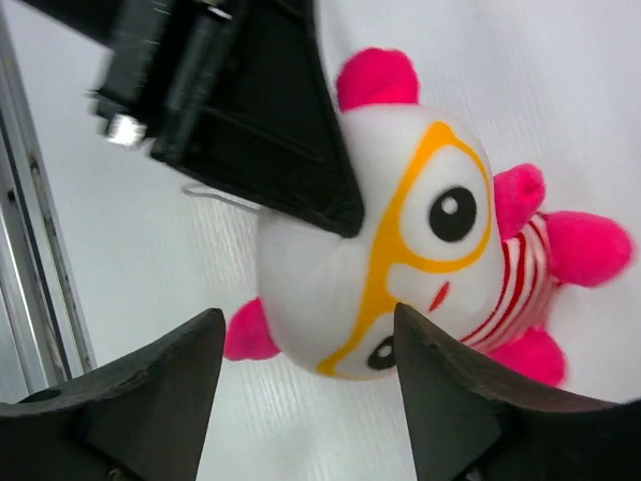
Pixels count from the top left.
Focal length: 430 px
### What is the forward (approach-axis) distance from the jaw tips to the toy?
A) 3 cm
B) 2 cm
A

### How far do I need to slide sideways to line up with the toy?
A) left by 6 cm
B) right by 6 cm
B

